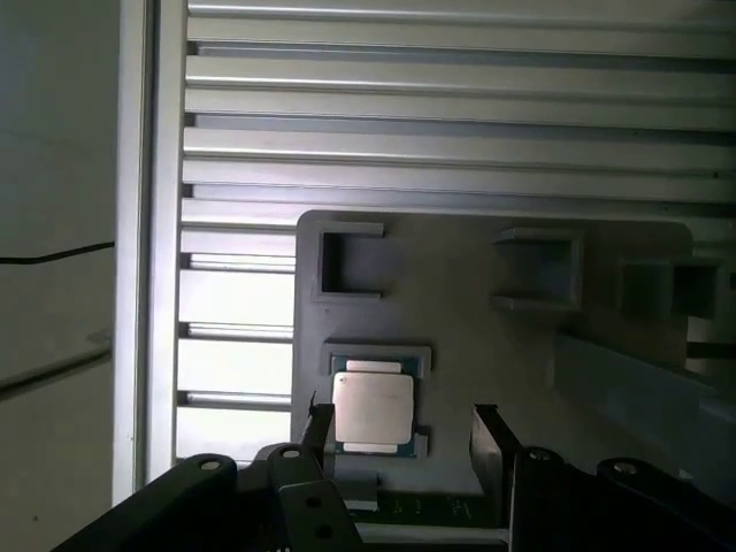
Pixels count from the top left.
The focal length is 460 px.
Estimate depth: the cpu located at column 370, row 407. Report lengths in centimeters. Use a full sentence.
The range from the camera to the cpu located at column 370, row 407 is 23.7cm.

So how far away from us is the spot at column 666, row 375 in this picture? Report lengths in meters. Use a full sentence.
The spot at column 666, row 375 has a depth from the camera of 0.148m.

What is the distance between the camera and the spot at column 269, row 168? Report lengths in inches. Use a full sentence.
In camera coordinates, the spot at column 269, row 168 has a depth of 10.1in.

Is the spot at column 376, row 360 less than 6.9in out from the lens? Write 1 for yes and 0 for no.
0

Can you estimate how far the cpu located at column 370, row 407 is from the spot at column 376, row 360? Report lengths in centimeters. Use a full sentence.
The distance of the spot at column 376, row 360 from the cpu located at column 370, row 407 is about 2.5cm.

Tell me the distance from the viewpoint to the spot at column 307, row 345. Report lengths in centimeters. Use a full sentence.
In camera coordinates, the spot at column 307, row 345 has a depth of 25.1cm.

